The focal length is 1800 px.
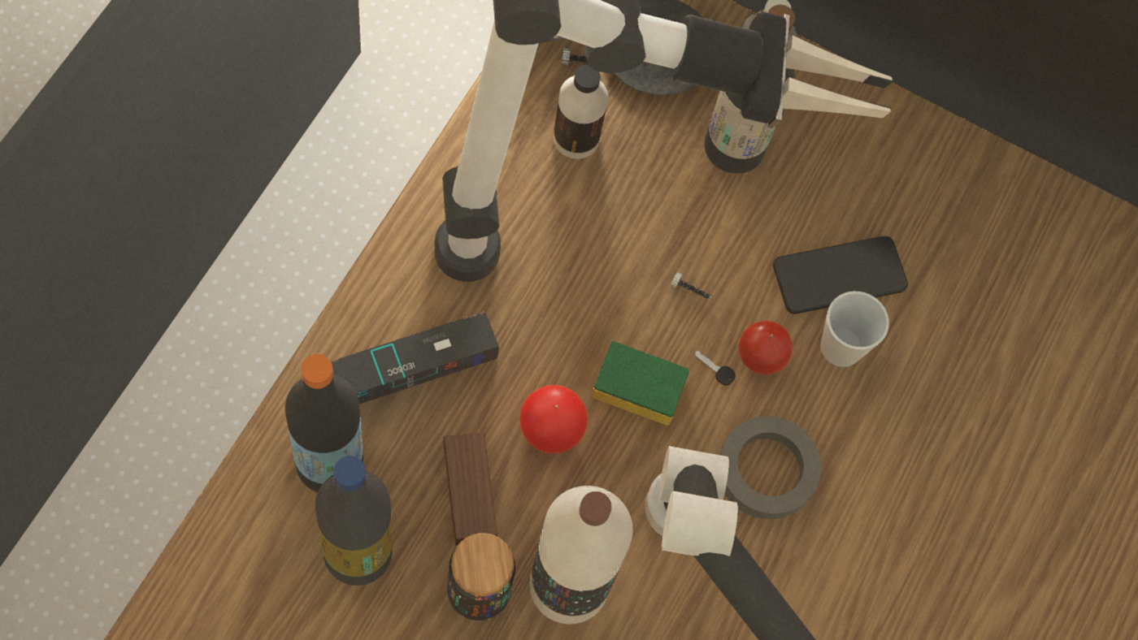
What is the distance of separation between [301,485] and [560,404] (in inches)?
11.94

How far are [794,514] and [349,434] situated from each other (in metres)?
0.528

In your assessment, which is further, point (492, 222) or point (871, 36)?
point (871, 36)

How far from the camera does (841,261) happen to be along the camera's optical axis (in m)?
2.164

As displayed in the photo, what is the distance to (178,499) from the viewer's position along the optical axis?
8.753 ft

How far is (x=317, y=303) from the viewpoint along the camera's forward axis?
280.3 cm

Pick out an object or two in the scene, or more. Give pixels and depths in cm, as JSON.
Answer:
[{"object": "phone", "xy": [839, 273], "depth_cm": 215.8}]

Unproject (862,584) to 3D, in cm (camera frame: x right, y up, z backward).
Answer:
(32.9, -29.7, -202.4)

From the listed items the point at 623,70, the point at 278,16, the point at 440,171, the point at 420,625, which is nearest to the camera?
the point at 623,70

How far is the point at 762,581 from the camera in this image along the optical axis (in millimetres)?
1778

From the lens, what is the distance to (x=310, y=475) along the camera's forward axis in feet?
6.429

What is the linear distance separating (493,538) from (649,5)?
755mm

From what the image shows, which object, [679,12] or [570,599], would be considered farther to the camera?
[679,12]

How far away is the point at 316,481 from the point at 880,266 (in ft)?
2.363

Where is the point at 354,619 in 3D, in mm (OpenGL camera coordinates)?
(-233, -326, -1962)

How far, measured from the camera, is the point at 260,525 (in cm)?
199.3

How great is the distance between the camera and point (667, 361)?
2068mm

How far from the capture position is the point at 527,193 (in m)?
2.173
